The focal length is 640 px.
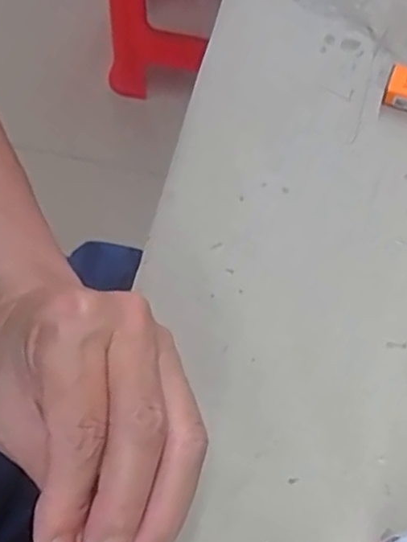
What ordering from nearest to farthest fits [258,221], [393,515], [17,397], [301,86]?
[17,397]
[393,515]
[258,221]
[301,86]

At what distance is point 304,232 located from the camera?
1.118 feet

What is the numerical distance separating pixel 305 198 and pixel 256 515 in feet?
0.55

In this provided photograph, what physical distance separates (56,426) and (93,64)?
2357 mm

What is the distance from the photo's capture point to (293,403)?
298 millimetres

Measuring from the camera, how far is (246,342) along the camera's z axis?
313mm

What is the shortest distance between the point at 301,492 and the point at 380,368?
74 millimetres

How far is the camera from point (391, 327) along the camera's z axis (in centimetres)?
31.4

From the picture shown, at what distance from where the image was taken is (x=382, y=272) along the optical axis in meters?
0.33

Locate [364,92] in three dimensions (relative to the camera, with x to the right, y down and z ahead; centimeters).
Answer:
(9.6, -10.5, 38.3)

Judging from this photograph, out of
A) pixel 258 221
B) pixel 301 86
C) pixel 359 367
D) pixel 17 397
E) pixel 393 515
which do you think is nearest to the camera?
pixel 17 397

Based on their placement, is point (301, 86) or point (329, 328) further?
point (301, 86)

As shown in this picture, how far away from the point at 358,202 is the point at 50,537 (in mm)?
233

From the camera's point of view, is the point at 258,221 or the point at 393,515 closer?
the point at 393,515

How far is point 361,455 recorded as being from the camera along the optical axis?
285 mm

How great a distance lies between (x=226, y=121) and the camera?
1.233 feet

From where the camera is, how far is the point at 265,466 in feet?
0.93

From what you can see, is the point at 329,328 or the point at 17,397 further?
the point at 329,328

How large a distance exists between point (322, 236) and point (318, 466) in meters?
0.12

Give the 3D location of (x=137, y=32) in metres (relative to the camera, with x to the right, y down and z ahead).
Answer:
(-0.112, -0.416, 1.197)

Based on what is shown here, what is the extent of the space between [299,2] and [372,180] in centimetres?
14.1

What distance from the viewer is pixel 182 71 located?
119.5 cm

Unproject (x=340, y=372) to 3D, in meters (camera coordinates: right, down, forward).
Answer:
(0.067, 0.050, 0.305)
